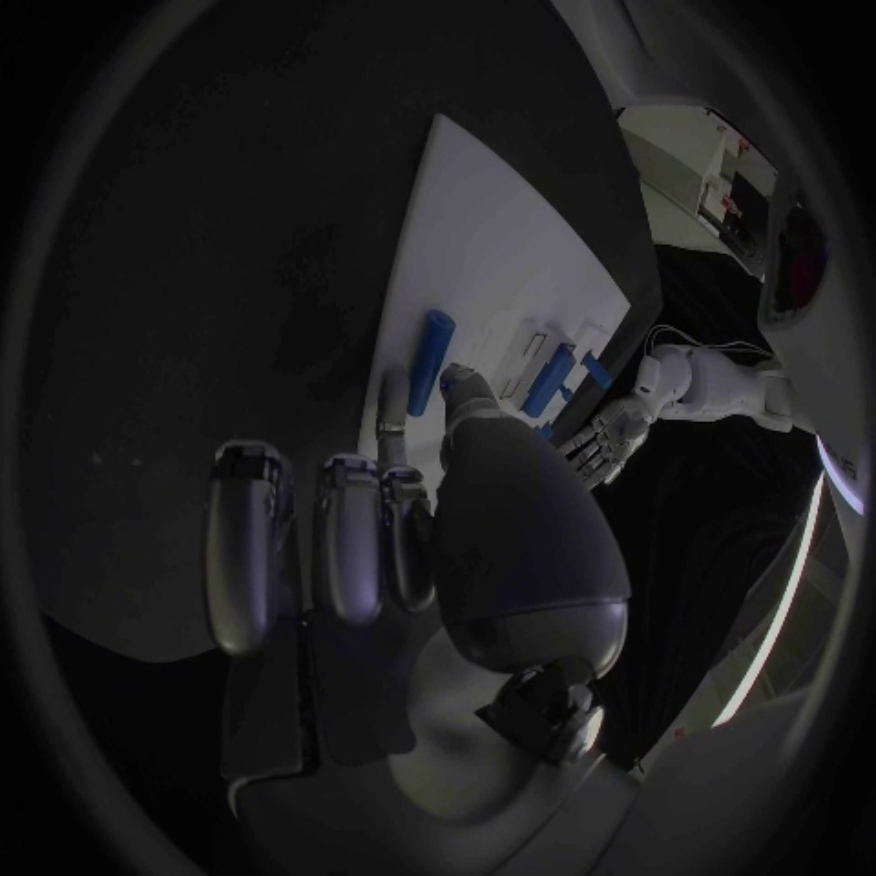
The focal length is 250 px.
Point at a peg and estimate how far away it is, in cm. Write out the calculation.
Position in the image: (431, 360)
Edge pixels: (409, 415), (443, 313)
Size in pixels = √((443 - 409)² + (415 - 313)²) = 108 px
Physical size ≈ 5.6 cm
Distance from the camera = focal length × physical size / size in pixels = 250 × 5.6 / 108 = 13.0 cm
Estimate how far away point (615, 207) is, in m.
0.142
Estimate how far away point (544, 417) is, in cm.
34.6
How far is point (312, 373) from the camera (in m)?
0.109
